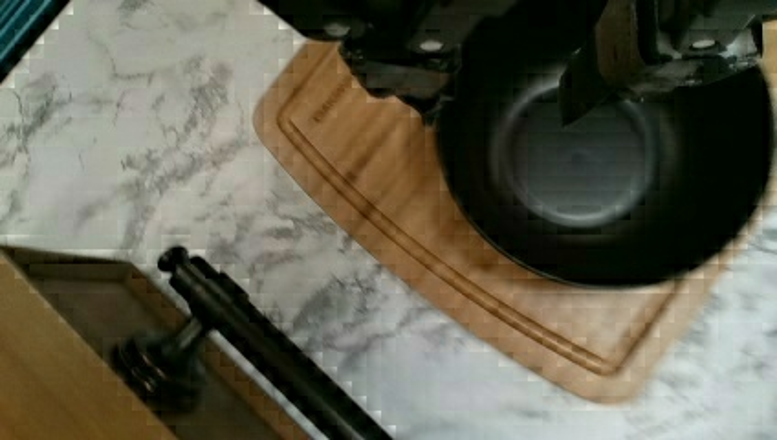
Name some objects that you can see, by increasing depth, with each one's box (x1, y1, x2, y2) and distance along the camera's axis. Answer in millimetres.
wooden cutting board: [0, 253, 176, 440], 248 mm
wooden drawer: [0, 248, 306, 440], 253 mm
black bowl: [438, 0, 773, 288], 345 mm
wooden cutting board: [255, 44, 739, 402], 366 mm

